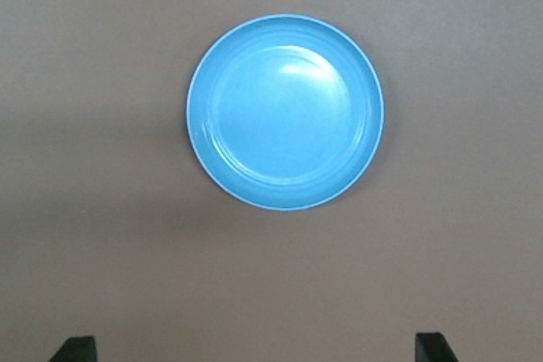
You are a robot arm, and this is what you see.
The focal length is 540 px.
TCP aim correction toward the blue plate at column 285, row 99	0.3 inches right, 2.4 inches up
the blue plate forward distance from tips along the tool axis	15.9 inches
